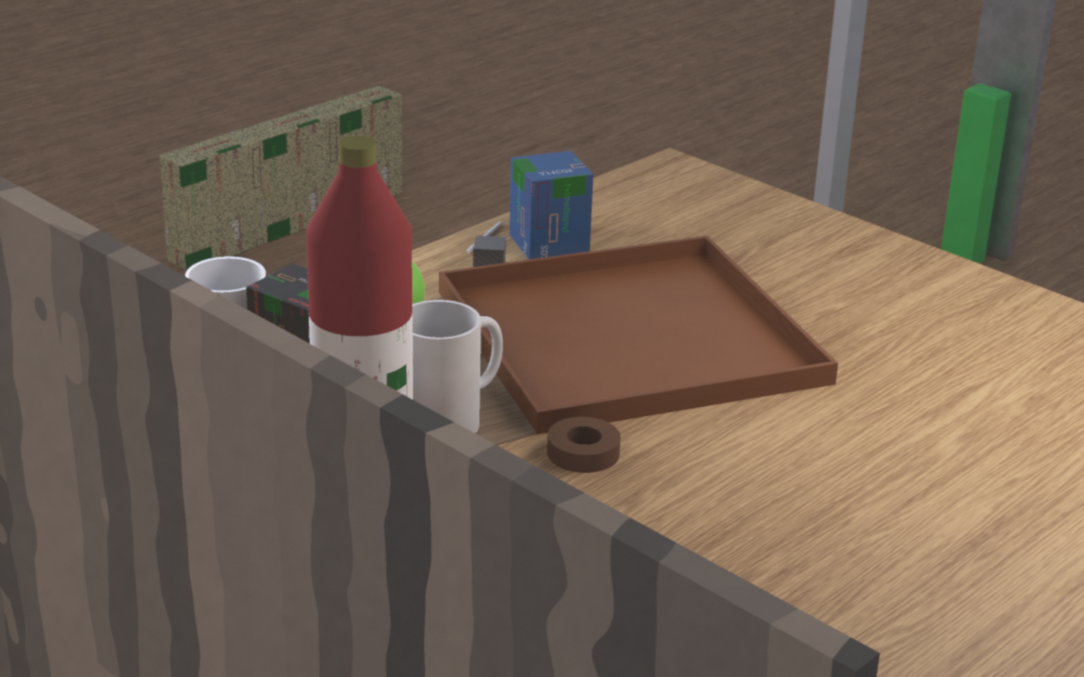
Input: From where this photo was taken, how far away is the box near (550,204)? Reply in plain English.
Output: Estimated at 2.00 metres.
Input: Between the mug near (451,359) and the block near (489,250), which is at greater depth? Reply in plain English.
Output: I think the block.
Input: I'd like the distance from the camera to the tray near (636,332). Reply in plain English.
Output: Roughly 1.88 metres.
Input: depth of the spot at (601,164)
Reply in plain English.
Output: Depth: 4.33 metres.
Input: Estimate the real-world distance between the tray near (636,332) and the block near (489,250). Reply in plain English.
Output: ~0.20 metres
